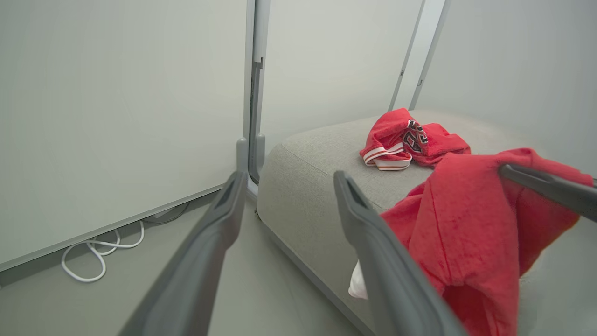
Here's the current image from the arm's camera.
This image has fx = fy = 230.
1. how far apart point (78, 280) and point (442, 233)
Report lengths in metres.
0.765 metres
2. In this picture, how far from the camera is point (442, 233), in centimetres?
17.4 centimetres
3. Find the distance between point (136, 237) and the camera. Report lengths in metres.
0.650 metres
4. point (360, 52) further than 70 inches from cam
no
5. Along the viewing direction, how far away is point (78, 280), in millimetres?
517 millimetres
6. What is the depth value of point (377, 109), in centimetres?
138.4 centimetres
